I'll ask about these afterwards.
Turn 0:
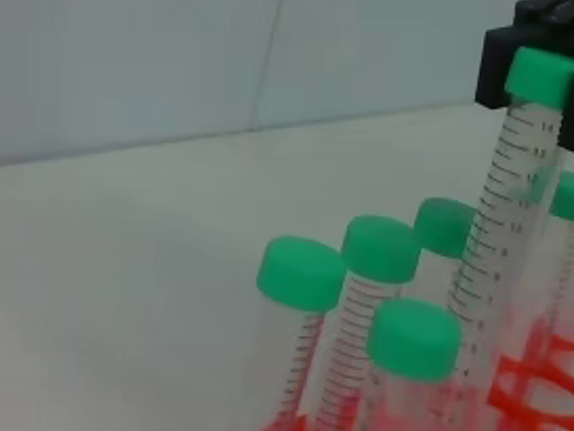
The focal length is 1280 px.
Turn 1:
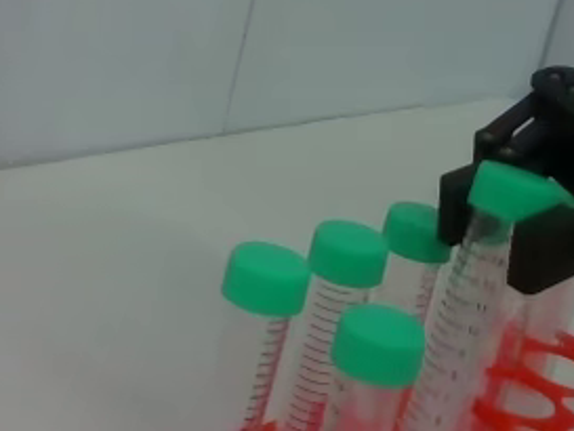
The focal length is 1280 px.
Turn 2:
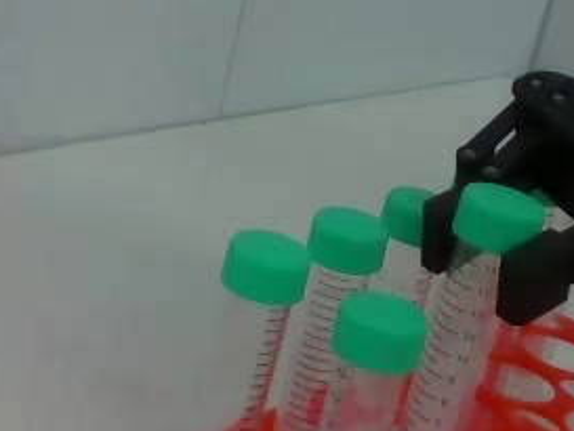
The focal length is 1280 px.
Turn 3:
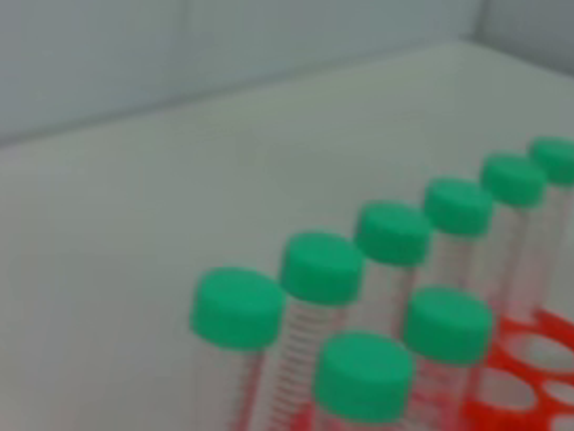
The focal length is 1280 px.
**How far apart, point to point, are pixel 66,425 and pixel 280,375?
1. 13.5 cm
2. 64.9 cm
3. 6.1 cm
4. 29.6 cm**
1

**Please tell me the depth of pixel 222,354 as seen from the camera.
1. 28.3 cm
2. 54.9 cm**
1

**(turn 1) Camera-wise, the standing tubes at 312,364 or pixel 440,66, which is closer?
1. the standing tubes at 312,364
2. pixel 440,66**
1

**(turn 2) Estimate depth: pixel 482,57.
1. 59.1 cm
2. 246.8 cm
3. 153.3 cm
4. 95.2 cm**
4

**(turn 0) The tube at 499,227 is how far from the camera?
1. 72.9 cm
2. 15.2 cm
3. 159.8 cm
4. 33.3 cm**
4

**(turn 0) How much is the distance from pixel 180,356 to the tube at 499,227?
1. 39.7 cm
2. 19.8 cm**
2

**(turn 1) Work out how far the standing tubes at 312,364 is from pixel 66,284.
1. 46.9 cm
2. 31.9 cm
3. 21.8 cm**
3

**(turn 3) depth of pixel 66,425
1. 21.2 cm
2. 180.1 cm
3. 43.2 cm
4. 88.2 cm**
3

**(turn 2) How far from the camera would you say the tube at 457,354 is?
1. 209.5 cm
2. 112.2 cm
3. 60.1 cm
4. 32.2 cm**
4

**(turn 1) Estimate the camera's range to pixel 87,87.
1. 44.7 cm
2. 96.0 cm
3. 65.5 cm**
3

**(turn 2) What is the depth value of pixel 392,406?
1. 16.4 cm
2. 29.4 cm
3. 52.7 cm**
2

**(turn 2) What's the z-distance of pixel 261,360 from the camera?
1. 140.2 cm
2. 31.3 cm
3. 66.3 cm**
2

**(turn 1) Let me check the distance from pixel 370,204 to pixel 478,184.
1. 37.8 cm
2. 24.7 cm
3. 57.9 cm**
1

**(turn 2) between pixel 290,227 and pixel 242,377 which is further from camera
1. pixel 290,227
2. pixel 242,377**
1

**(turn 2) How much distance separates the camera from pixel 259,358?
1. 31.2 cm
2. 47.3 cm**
1

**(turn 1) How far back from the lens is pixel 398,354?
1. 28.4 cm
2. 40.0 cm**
1

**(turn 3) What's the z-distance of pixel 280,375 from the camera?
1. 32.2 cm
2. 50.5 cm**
1

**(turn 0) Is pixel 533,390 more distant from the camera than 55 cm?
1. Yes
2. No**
2

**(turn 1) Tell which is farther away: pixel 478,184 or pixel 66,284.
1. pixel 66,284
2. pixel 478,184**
1

